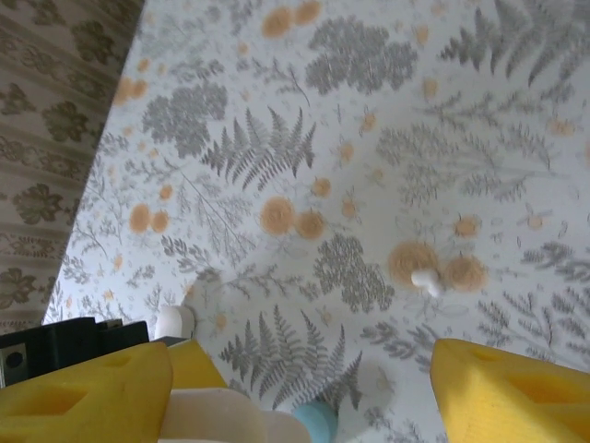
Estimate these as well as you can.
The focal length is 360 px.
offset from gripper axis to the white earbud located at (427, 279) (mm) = 105 right, 94 down
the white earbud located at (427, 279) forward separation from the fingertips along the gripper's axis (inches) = 6.8
